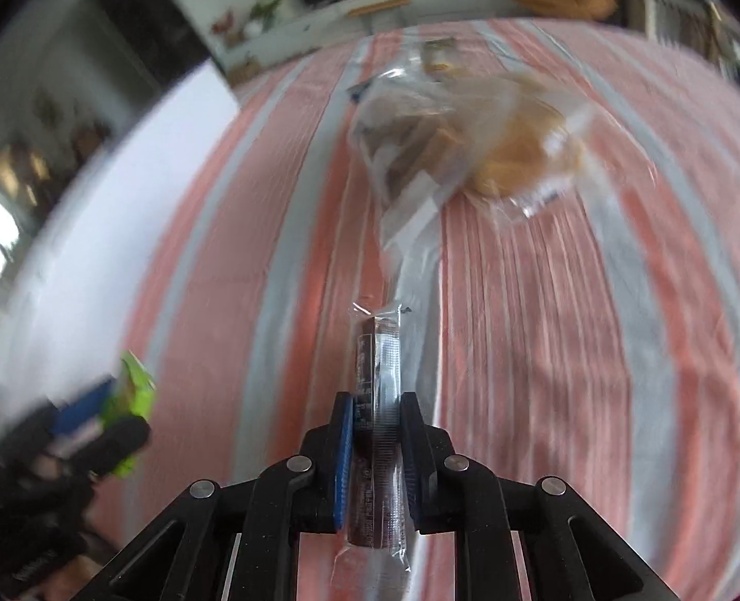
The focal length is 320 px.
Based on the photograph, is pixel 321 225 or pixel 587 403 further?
pixel 321 225

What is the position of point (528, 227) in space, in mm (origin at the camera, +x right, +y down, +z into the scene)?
(70, -33, 127)

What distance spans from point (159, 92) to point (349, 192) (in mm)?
337

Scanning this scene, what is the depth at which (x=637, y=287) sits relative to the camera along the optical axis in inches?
3.83

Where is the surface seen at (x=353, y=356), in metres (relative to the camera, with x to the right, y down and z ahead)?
(-0.007, 0.022, 0.125)

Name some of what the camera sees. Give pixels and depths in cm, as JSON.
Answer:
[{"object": "brown snack bar", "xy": [376, 442], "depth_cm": 10.0}]

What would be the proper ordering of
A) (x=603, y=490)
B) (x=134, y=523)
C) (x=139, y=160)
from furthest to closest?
(x=139, y=160) > (x=134, y=523) > (x=603, y=490)

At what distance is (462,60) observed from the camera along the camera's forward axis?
0.754 ft

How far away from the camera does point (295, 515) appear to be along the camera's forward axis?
6.0 centimetres

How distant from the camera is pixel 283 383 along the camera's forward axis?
129 mm

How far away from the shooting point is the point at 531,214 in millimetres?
130

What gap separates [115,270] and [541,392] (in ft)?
0.965

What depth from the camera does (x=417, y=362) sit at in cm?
11.6

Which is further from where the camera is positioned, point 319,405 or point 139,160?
point 139,160

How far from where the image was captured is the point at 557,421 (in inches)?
3.48

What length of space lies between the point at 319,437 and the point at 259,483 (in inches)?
1.08

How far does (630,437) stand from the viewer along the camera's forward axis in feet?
0.246

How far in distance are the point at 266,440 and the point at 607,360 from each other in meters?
0.138
